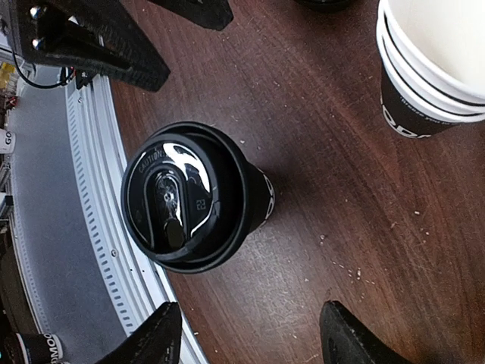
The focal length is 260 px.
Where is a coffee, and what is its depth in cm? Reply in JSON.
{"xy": [190, 197], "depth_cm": 12.9}
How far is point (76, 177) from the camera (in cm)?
36.8
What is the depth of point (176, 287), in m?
0.280
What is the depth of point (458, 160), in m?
0.178
